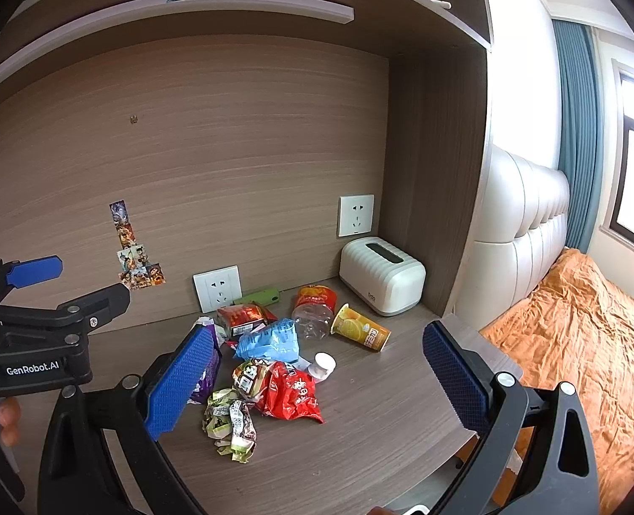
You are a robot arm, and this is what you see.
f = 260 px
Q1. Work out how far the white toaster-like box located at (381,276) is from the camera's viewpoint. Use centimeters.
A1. 43.3 cm

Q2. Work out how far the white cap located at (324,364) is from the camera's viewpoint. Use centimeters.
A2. 31.3 cm

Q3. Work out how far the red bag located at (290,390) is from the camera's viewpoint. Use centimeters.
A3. 26.2 cm

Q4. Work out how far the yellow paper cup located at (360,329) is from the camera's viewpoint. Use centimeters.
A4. 38.0 cm

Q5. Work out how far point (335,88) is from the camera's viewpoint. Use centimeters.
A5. 38.2 cm

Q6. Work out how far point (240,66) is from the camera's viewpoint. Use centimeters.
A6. 29.9 cm

